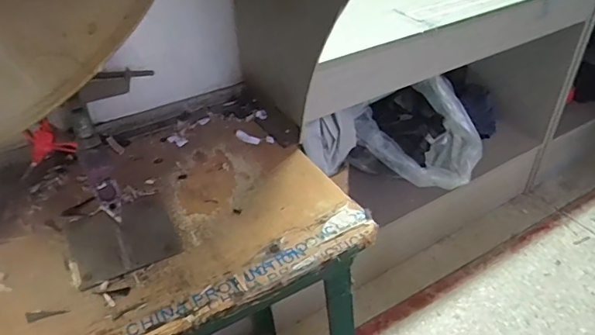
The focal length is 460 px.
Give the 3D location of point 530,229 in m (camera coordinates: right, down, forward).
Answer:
(0.788, 0.209, 1.557)

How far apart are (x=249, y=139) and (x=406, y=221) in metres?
1.005

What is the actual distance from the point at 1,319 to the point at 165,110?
365mm

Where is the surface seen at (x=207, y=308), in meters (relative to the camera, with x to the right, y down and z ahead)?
(-0.082, 0.128, 0.419)

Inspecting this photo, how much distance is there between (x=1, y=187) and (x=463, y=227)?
144.1 centimetres

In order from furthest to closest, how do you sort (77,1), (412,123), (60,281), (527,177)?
(527,177)
(412,123)
(60,281)
(77,1)

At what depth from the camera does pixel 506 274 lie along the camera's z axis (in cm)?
140.4

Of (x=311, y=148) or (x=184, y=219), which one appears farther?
(x=311, y=148)

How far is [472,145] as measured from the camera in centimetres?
121.6

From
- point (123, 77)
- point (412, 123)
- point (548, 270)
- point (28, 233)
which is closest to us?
point (28, 233)

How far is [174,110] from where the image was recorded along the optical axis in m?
0.699

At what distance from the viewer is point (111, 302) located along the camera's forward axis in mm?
429

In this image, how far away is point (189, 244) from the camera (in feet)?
1.596

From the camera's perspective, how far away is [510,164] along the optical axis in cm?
166.1

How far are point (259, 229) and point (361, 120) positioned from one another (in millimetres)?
804

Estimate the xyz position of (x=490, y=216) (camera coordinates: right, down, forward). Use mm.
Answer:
(685, 175, 1636)

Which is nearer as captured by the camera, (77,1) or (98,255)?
(77,1)

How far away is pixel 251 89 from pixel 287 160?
0.569 feet

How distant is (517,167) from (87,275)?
155.9cm

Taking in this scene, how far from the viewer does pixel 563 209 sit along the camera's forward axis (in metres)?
1.595

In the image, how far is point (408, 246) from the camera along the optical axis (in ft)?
4.995

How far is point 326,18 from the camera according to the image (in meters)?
0.458
